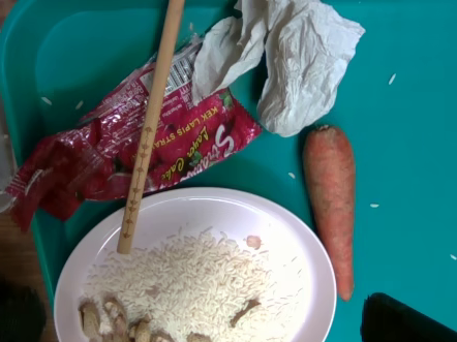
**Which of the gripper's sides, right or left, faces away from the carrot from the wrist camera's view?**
Left

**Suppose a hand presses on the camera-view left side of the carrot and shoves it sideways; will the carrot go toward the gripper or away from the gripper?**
Away from the gripper

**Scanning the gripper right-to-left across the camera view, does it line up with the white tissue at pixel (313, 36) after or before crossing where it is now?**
Before

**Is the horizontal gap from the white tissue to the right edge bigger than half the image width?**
No

